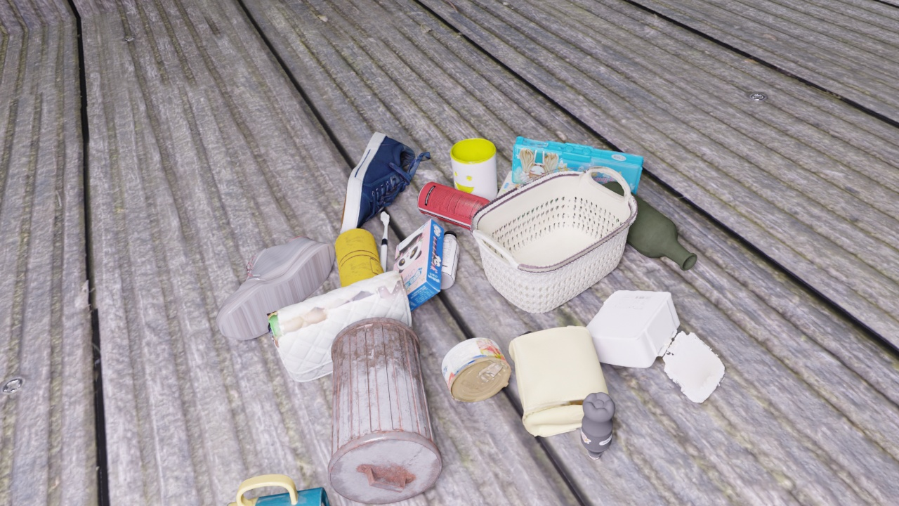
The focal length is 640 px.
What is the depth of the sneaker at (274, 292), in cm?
103.1
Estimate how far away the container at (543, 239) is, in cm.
100.1
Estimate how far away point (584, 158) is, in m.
1.140
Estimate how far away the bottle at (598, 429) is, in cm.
75.8
